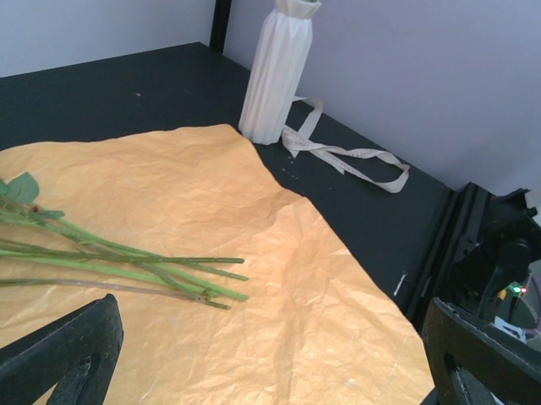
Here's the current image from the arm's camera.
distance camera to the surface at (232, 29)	869 mm
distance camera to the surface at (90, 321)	80 mm
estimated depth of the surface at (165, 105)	615 mm
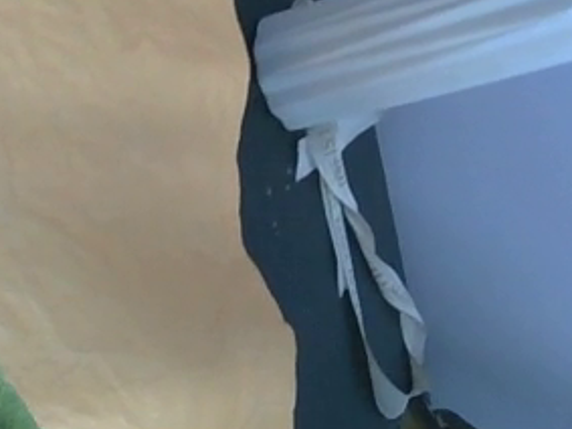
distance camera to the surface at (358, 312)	606 mm
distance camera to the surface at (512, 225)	764 mm
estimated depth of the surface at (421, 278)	801 mm
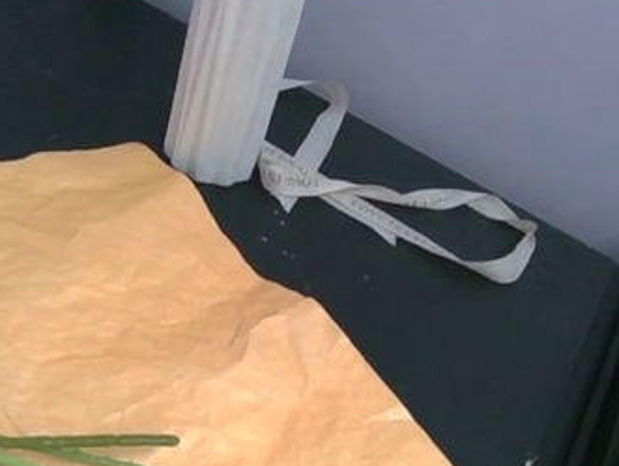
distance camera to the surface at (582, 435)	523 mm
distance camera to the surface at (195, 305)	499 mm
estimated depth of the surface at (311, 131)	735 mm
